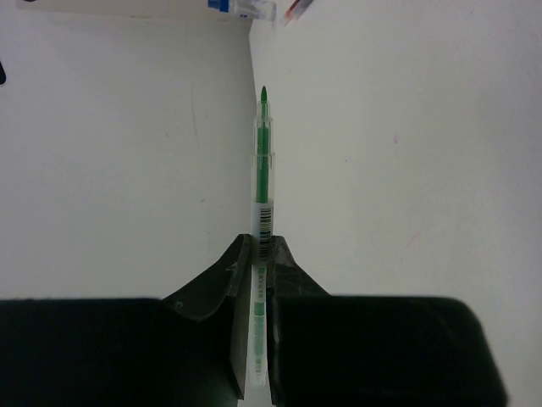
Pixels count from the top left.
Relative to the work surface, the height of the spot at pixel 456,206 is 0 mm.
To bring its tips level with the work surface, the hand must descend 162 mm.
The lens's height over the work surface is 199 mm.
